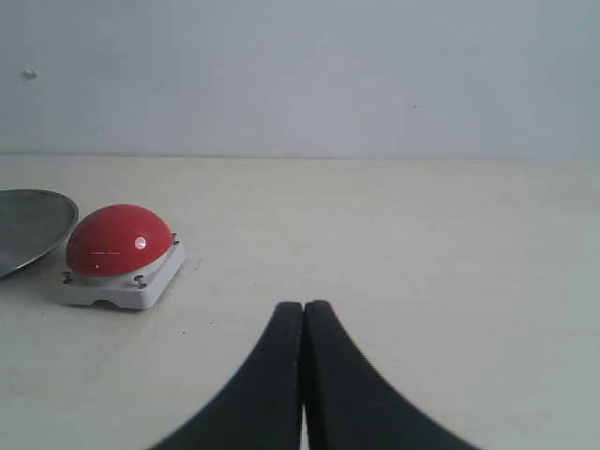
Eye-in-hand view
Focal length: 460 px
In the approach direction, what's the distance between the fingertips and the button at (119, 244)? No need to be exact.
10 in
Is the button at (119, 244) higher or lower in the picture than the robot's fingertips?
higher
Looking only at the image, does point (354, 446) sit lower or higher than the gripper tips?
lower
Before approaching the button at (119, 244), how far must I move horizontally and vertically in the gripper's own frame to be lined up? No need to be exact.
6 in left; 4 in down
